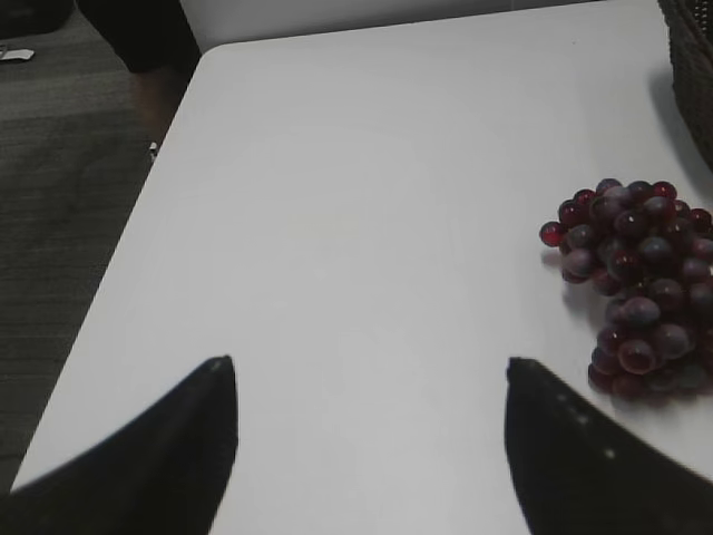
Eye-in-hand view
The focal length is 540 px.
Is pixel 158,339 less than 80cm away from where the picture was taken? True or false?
true
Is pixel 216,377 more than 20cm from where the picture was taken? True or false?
false
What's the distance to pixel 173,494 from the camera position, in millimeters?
86mm
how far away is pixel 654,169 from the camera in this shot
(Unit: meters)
0.442m
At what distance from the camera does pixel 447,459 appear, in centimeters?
32.0cm
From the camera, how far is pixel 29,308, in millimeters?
1364mm
